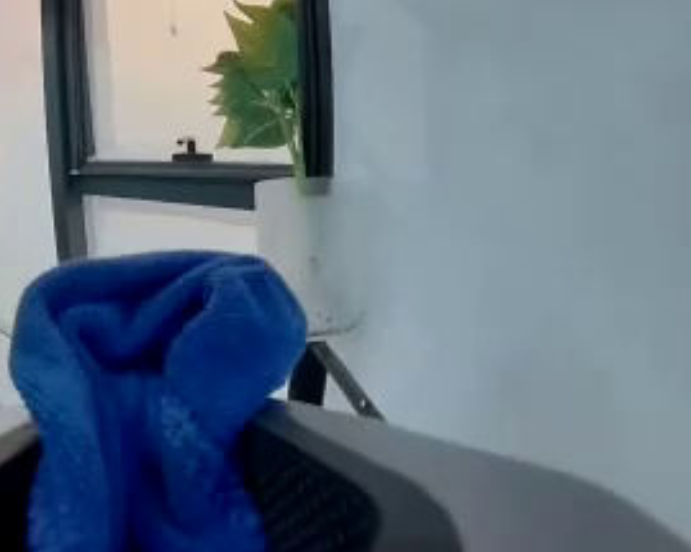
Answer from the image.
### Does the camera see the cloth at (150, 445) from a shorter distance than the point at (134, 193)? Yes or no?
Yes

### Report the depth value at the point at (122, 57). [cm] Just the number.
85.6

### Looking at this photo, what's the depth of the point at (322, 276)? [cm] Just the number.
27.3

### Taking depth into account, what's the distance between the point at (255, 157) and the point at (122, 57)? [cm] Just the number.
51.0

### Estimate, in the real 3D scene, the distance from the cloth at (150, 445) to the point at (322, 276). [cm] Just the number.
19.7

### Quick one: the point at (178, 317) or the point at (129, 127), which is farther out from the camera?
point at (129, 127)

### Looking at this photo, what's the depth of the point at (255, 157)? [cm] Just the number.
91.4

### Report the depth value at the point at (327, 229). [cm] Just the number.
26.9

